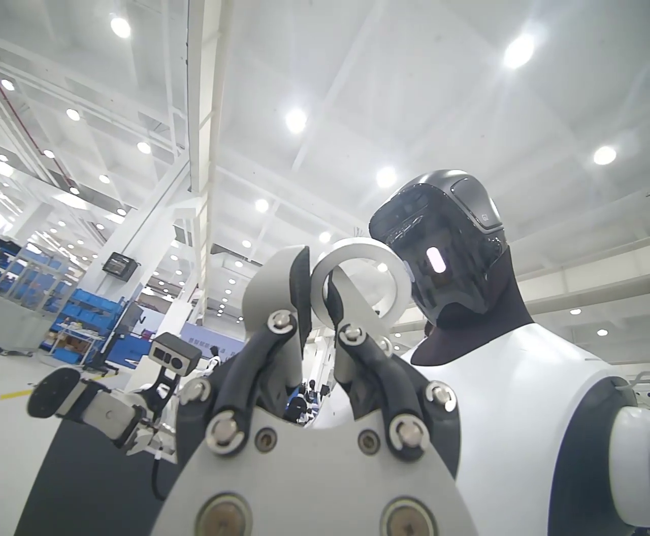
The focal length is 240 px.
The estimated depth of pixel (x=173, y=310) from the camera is 6.852 meters.
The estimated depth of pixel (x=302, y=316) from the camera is 0.117 meters.
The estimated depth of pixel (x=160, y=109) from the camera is 4.514 meters.
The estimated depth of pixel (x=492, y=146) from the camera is 4.114 meters.
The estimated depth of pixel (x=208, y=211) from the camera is 6.877 meters.
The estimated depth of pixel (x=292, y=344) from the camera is 0.088 meters.
